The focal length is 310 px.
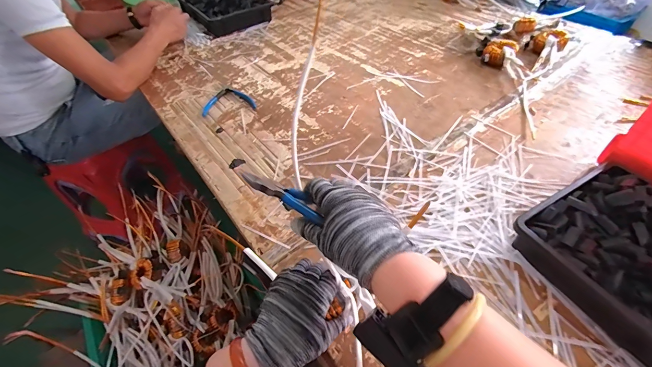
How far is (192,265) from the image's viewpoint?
2.802 ft

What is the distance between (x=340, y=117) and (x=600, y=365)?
23.38 inches

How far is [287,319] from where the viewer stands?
1.065 feet

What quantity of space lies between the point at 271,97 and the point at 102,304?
0.685 metres

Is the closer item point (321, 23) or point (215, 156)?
point (215, 156)

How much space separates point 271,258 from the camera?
0.486m

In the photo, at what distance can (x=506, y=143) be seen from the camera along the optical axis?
643 millimetres

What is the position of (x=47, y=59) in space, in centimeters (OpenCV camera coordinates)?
(-70.8, -31.6, 79.0)

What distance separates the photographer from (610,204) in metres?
0.452

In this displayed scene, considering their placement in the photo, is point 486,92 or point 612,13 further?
point 612,13

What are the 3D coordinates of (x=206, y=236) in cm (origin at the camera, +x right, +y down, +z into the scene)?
(-34.6, 15.5, 90.2)

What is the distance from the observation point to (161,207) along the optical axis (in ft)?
3.069

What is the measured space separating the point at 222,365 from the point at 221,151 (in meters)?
0.455

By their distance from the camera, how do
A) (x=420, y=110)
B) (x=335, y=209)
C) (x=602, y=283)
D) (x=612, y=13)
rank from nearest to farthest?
(x=335, y=209), (x=602, y=283), (x=420, y=110), (x=612, y=13)

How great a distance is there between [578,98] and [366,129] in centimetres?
51.6

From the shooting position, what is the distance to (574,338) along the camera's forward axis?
399mm

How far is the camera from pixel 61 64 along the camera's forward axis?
82.4cm

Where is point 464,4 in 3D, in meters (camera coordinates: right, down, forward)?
(0.500, -0.647, 1.124)

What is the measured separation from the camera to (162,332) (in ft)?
2.528

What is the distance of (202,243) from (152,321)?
22.1cm

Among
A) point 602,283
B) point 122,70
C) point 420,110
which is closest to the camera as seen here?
point 602,283

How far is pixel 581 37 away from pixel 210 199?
3.964 feet

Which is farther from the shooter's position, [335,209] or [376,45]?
[376,45]
